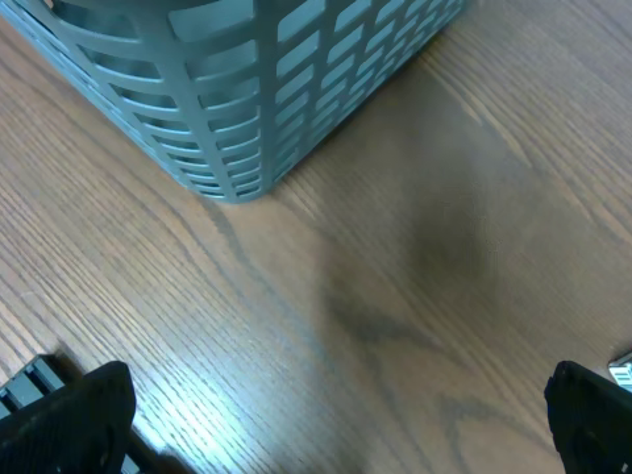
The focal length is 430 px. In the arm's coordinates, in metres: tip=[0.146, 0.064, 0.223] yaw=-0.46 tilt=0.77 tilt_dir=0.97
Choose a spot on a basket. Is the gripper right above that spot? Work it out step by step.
Basket: at (224, 79)
Going straight down, the gripper lands at: (293, 377)
Gap right in the picture: about -0.039 m
Gap up in the picture: about 0.112 m
Picture right, in the arm's axes = (cos(yaw), sin(yaw)) = (cos(-0.46), sin(-0.46)) = (0.896, -0.444)
Picture up, in the arm's axes = (-sin(yaw), cos(yaw)) = (0.444, 0.896)
Move = gap right * picture right + gap up * picture up = -0.039 * (0.896, -0.444) + 0.112 * (0.444, 0.896) = (0.015, 0.118) m
Goal = tip + move = (0.146, 0.064) + (0.015, 0.118) = (0.161, 0.182) m
Length of the move = sqrt(0.015^2 + 0.118^2) = 0.119 m
Lined up (within 0.02 m)? 0.119 >= 0.02, so no
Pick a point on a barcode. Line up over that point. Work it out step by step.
Barcode: at (619, 370)
Going straight down, the gripper lands at: (293, 377)
Gap right in the picture: about 0.258 m
Gap up in the picture: about 0.007 m
Picture right, in the arm's axes = (cos(yaw), sin(yaw)) = (cos(-0.46), sin(-0.46)) = (0.896, -0.444)
Picture up, in the arm's axes = (-sin(yaw), cos(yaw)) = (0.444, 0.896)
Move = gap right * picture right + gap up * picture up = 0.258 * (0.896, -0.444) + 0.007 * (0.444, 0.896) = (0.234, -0.108) m
Goal = tip + move = (0.146, 0.064) + (0.234, -0.108) = (0.380, -0.044) m
Length of the move = sqrt(0.234^2 + (-0.108)^2) = 0.258 m
Already lined up (within 0.02 m)? 0.258 >= 0.02, so no
